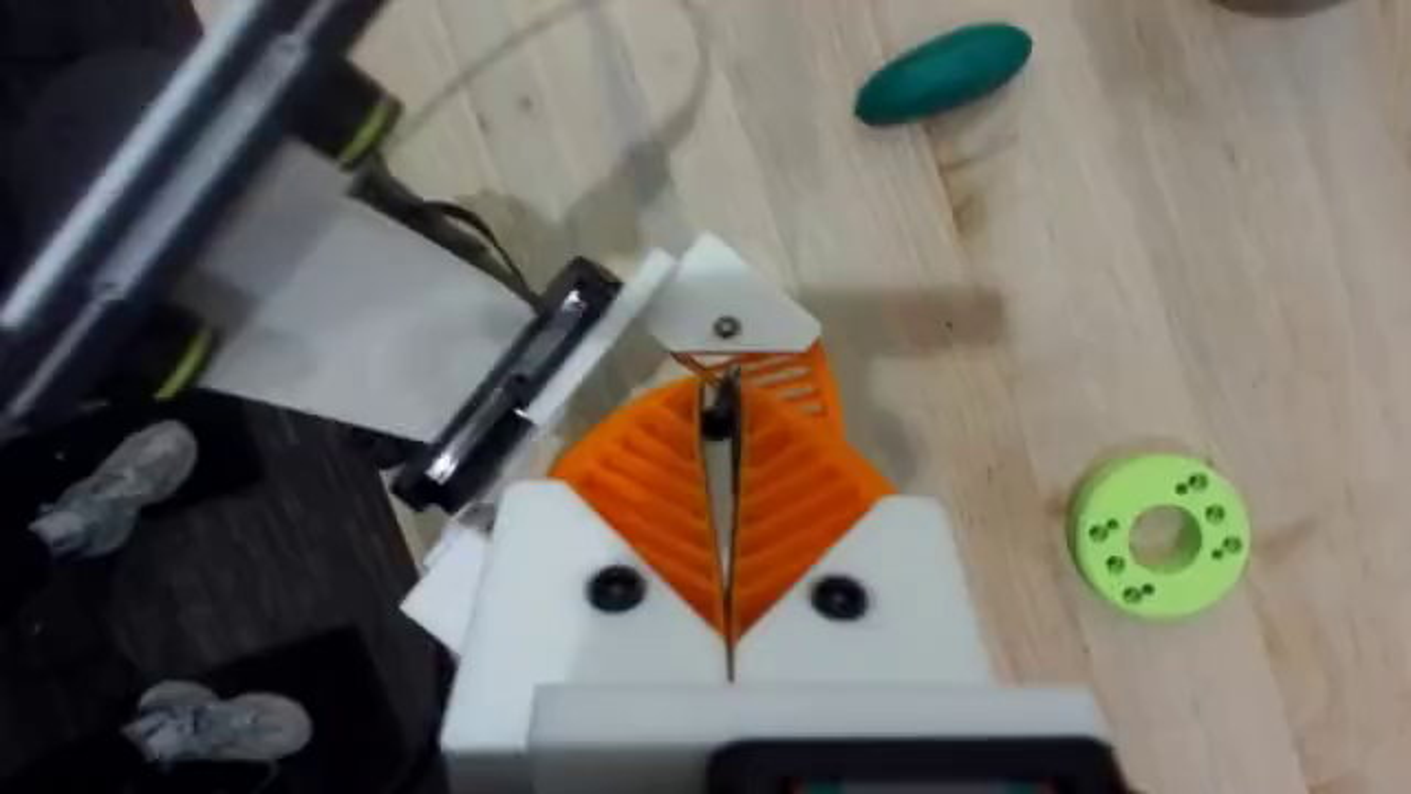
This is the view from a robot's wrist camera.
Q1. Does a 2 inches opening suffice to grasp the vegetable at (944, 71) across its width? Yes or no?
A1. yes

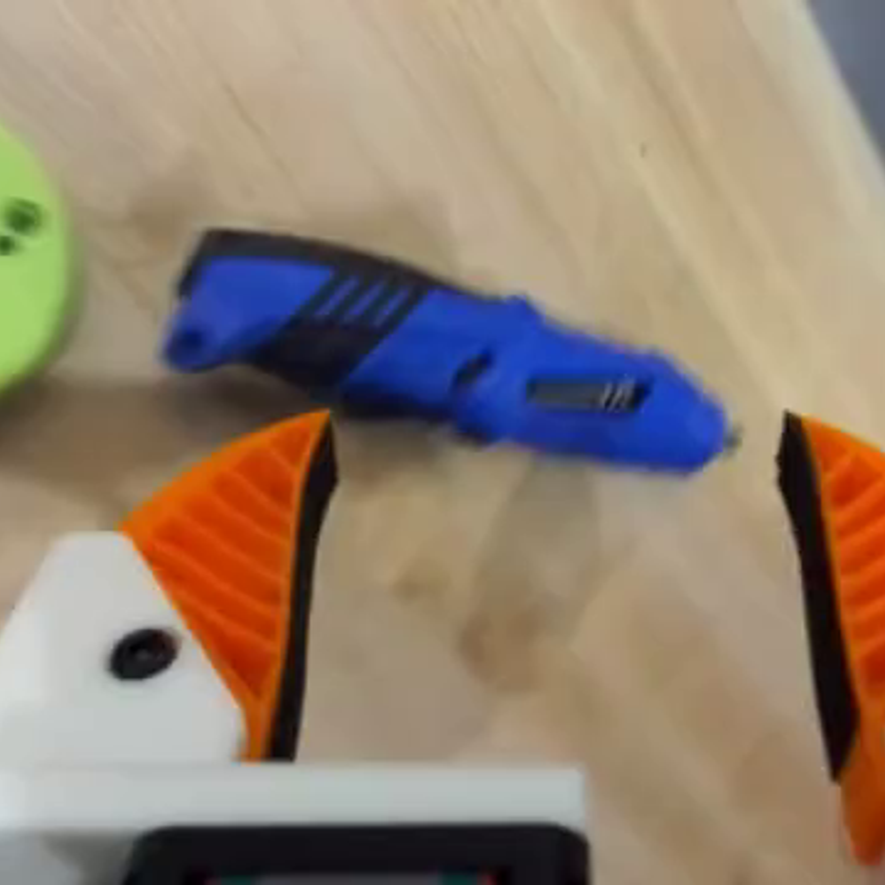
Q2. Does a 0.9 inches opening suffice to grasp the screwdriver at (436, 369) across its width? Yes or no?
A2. no

